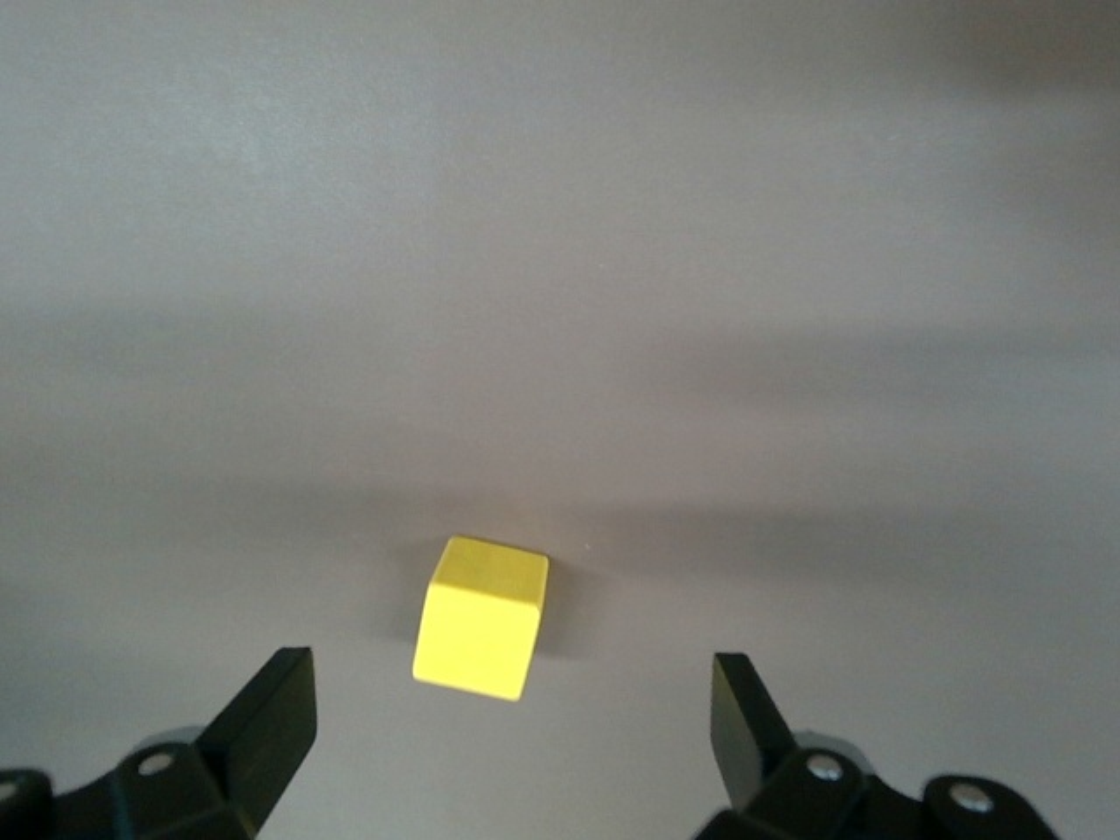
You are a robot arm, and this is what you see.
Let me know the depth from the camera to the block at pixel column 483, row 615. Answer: 28.9 cm.
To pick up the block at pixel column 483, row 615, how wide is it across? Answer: 5.0 cm.
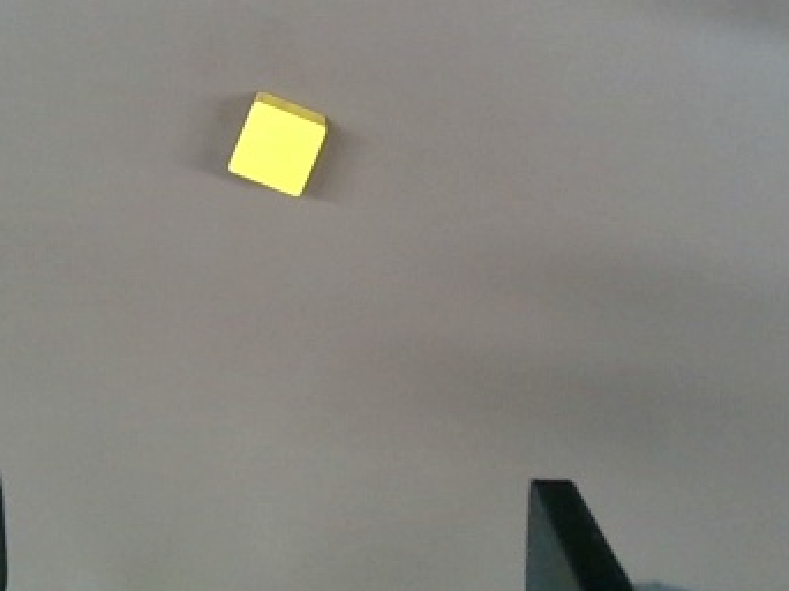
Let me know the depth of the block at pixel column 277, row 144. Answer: 56.9 cm.
